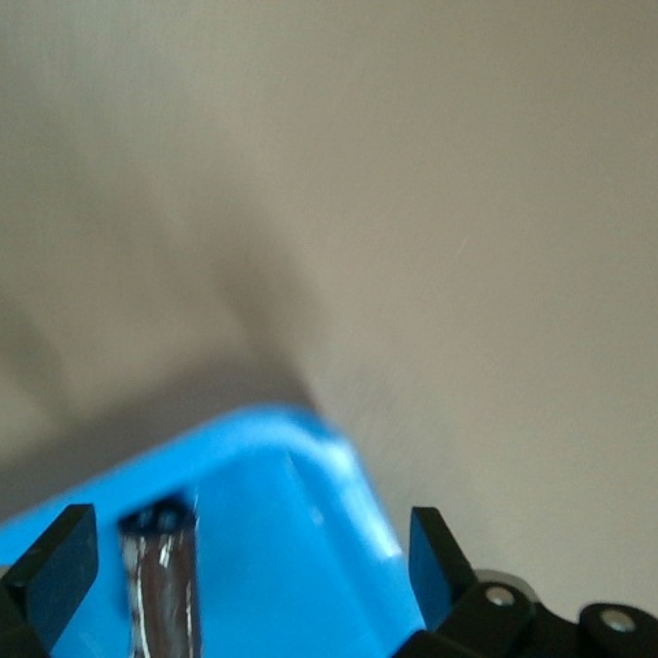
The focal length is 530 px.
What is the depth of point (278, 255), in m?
0.199
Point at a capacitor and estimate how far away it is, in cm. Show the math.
Pixel: (163, 583)
Endpoints: (128, 577), (196, 574)
Apparent span = √((196 − 128)² + (577 − 574)²) = 68 px
Actual span ≈ 2.5 cm
Distance = focal length × actual span / apparent span = 530 × 2.5 / 68 = 19.5 cm
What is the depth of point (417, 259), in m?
0.208
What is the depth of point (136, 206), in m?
0.188
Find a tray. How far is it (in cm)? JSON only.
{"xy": [284, 550], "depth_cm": 22.3}
